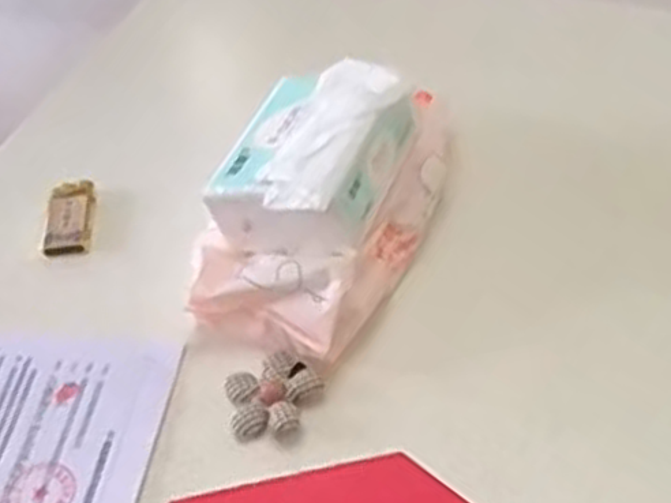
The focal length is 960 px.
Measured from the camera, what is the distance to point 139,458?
595 mm

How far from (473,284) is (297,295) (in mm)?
135

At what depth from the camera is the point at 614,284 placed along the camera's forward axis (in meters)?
0.675

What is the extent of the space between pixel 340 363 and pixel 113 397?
0.489 feet

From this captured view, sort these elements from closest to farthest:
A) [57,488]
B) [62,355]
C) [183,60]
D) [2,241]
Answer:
[57,488]
[62,355]
[2,241]
[183,60]

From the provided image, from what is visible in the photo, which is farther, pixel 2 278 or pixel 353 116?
pixel 2 278

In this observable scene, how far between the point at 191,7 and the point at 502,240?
0.496 meters

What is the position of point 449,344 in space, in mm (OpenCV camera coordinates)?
(75, 61, 639)

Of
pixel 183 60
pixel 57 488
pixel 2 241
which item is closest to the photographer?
pixel 57 488

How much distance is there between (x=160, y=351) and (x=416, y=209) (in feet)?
0.665

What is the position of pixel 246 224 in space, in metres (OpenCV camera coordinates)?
(-0.059, -0.018, 0.638)

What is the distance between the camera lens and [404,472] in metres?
0.448

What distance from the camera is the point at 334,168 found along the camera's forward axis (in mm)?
589

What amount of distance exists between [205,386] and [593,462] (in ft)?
0.805

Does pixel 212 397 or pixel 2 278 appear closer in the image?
pixel 212 397

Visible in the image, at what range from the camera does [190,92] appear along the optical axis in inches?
39.71

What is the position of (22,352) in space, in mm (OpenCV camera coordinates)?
(-215, 69, 659)

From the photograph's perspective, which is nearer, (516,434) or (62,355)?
(516,434)

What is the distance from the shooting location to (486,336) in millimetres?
644

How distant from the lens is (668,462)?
1.882ft

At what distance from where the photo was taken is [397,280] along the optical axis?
2.206ft

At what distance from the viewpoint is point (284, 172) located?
60.6cm

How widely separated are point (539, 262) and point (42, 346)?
35.3cm
